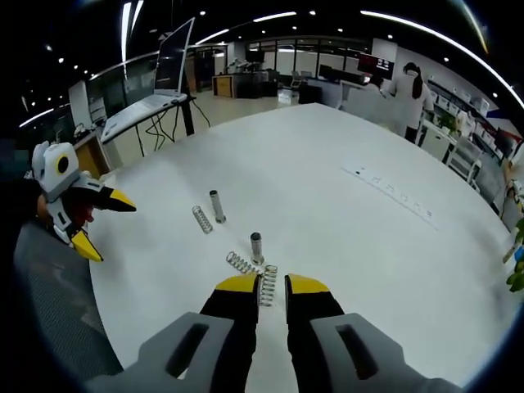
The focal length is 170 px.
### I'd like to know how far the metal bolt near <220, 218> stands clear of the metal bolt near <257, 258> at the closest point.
7.1 centimetres

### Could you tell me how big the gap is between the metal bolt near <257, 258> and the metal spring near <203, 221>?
7.3 centimetres

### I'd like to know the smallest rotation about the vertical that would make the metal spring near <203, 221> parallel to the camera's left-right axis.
53 deg

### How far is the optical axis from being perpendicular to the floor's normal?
43 deg

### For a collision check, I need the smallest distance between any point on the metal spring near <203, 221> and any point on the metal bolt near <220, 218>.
1.0 centimetres

